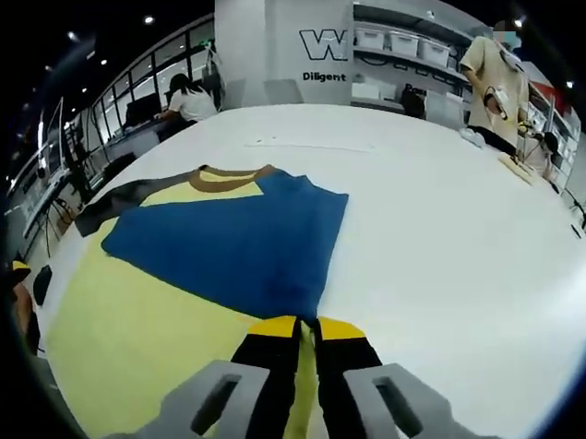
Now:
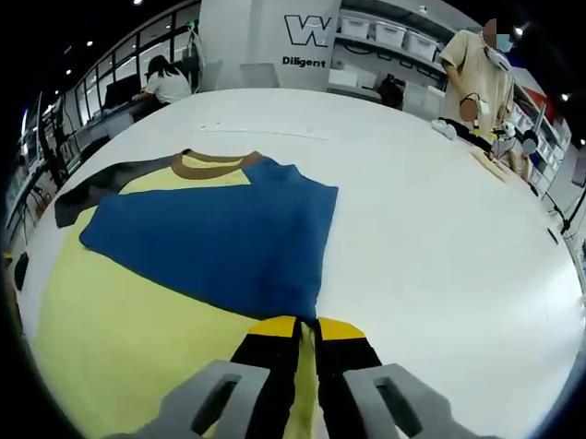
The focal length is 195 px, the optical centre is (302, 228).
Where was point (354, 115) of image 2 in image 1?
[397, 130]
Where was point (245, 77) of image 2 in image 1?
[269, 93]
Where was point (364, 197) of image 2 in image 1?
[441, 211]
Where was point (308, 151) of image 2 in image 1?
[379, 168]
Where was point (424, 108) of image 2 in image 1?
[445, 116]
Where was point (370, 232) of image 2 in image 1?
[455, 242]
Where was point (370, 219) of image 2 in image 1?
[452, 231]
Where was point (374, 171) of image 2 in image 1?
[438, 185]
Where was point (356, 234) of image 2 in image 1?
[447, 245]
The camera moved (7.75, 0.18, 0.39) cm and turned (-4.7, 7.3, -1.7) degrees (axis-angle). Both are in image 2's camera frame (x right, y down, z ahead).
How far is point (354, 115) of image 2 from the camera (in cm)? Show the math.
Match in image 1: (397, 130)
Lens distortion: too large to triangulate
Depth by eye ≈ 47.5 cm
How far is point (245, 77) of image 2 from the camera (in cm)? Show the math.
Match in image 1: (269, 93)
Lens distortion: too large to triangulate
Depth by eye ≈ 131.8 cm
